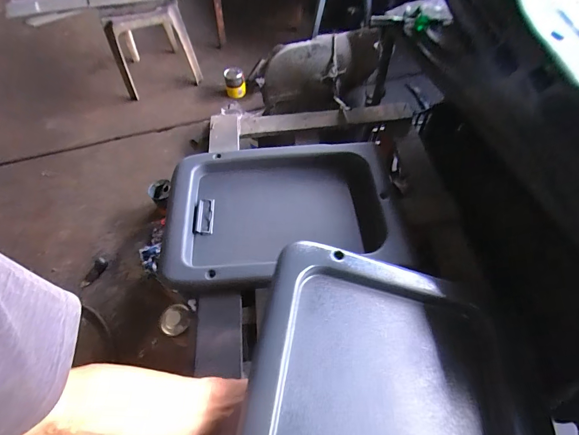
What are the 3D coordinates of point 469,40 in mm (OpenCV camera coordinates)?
(416, -410, 767)

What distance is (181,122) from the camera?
182.9 cm

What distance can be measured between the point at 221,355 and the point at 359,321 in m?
0.20

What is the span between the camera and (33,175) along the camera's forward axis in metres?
1.53

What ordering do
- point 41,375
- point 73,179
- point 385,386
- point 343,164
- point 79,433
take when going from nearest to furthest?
point 41,375, point 79,433, point 385,386, point 343,164, point 73,179

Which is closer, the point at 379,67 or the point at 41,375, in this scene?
the point at 41,375

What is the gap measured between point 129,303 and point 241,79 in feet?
3.97

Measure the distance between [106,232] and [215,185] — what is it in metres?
0.94

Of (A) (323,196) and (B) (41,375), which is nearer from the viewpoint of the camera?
(B) (41,375)

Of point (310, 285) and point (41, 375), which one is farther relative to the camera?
point (310, 285)

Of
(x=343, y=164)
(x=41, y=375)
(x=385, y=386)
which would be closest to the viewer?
(x=41, y=375)

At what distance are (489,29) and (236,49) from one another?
188.1 cm

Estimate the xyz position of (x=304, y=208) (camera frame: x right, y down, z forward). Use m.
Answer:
(0.029, -0.018, 0.658)

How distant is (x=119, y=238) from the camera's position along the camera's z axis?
52.48 inches

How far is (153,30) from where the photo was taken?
1.91 metres

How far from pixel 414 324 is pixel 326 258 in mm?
153

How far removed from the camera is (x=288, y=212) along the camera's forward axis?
26.14 inches

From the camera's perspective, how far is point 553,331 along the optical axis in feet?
2.05

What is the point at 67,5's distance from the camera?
1.46 metres

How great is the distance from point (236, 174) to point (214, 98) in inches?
51.29

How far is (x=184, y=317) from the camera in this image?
1.05 m

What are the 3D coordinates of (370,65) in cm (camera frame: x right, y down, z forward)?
(21.9, -41.0, 89.5)

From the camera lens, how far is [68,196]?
148.6cm
